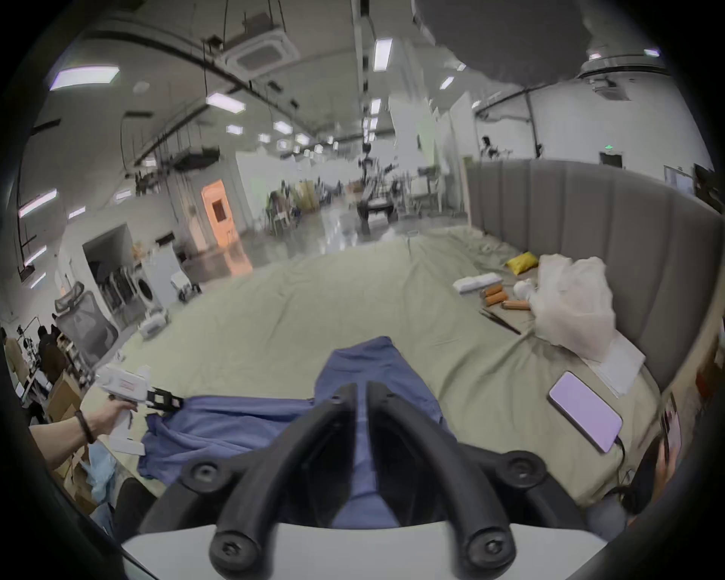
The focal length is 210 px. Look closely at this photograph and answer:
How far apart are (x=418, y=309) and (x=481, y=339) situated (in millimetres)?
178

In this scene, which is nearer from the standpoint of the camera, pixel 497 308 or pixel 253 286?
pixel 497 308

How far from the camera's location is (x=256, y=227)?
6.29 m

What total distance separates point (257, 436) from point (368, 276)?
0.59 metres

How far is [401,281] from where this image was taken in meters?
0.67

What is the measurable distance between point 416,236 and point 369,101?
293.24 inches

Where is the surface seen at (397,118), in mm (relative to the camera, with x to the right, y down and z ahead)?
(936, -4679, 4558)

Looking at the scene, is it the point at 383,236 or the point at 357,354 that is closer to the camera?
the point at 357,354

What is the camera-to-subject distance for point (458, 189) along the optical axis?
3118 millimetres

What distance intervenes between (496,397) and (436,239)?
79.5 cm

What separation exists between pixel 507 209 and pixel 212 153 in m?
8.16

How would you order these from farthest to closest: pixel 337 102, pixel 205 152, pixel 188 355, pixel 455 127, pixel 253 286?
pixel 337 102, pixel 205 152, pixel 455 127, pixel 253 286, pixel 188 355

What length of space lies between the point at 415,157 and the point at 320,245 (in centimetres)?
390.1

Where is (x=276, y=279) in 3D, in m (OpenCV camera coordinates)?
(-0.391, -0.047, 0.923)

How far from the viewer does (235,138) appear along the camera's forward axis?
5.29 meters

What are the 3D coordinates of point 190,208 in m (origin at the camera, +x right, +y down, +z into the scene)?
(-5.910, -2.811, 5.470)

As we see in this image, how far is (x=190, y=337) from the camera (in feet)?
2.04

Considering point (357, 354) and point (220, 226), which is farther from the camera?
point (220, 226)

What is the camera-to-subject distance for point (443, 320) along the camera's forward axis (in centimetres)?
46.9

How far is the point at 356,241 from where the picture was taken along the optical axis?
300.6 cm

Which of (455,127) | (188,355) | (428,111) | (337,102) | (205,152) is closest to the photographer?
(188,355)

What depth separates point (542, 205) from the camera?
0.47 m

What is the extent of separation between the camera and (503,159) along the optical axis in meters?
0.60
